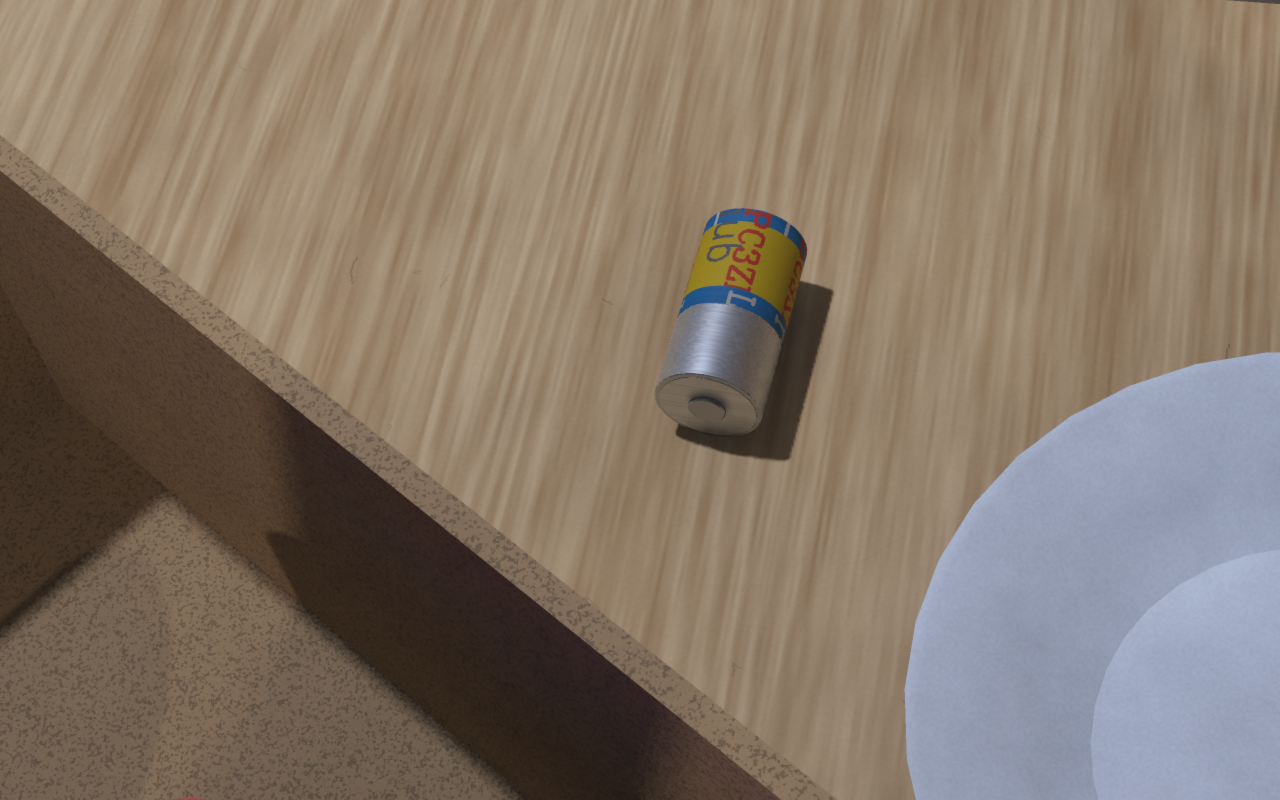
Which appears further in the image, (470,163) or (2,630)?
(470,163)

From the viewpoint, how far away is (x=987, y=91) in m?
0.585

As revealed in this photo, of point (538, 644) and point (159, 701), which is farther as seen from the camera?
point (159, 701)

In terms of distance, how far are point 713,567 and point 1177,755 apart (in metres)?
0.112

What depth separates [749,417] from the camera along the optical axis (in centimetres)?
52.1

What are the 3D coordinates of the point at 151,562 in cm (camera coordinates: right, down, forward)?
(-11.5, 3.8, 52.3)

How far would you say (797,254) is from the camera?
21.19 inches

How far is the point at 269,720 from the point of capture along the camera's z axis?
497mm

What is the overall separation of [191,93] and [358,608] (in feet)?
0.647

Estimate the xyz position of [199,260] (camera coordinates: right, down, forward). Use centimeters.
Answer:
(-11.4, -3.6, 57.7)

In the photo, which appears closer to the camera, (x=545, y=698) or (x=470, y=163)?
(x=545, y=698)

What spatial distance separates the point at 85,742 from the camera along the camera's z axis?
0.498m

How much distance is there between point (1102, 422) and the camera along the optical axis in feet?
1.636

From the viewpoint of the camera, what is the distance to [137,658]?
0.509m

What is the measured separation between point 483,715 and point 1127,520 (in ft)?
0.496

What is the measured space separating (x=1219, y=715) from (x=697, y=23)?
241mm

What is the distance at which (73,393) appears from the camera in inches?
21.20
